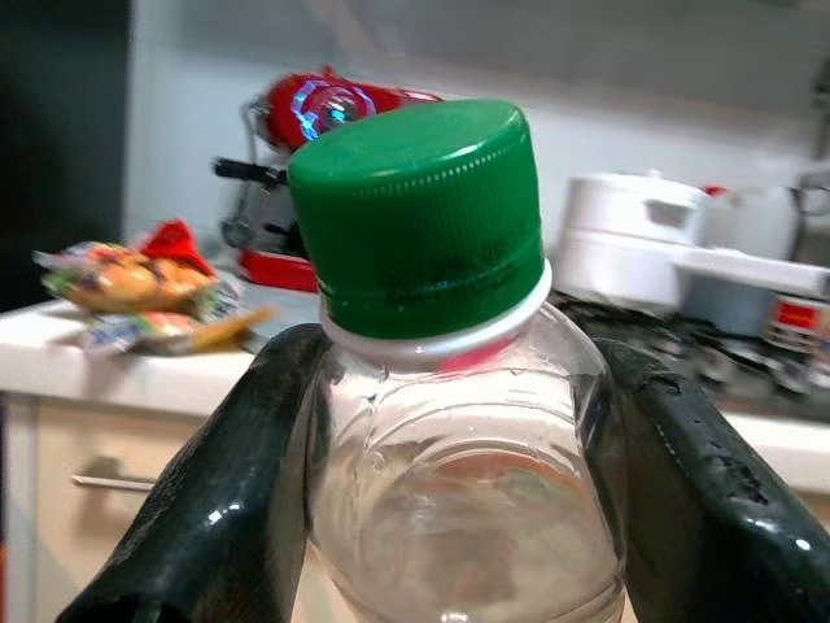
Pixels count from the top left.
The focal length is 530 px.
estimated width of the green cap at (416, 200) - 2.9 centimeters
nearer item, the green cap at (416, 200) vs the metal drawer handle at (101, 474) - the green cap
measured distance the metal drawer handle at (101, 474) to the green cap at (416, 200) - 39.1 centimeters
